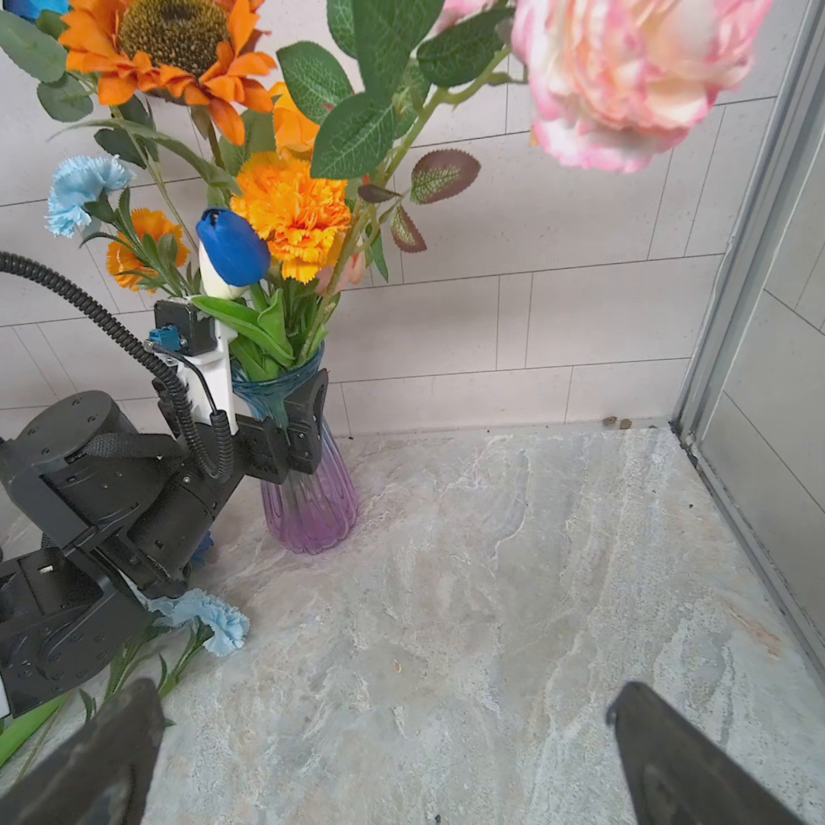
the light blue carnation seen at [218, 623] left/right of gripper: left
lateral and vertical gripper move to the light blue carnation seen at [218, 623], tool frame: left: 16.0 centimeters, down: 25.0 centimeters
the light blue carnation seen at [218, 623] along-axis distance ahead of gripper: 24.3 centimeters
